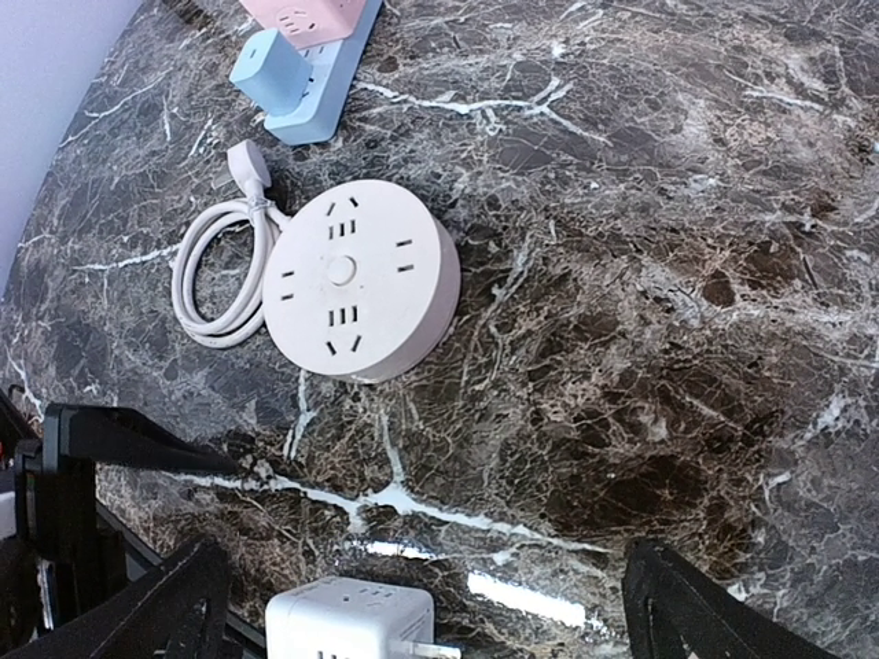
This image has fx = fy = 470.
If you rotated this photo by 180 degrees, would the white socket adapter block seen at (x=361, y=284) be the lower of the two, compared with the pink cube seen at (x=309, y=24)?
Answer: no
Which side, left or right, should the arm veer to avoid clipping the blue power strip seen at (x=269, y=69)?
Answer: right
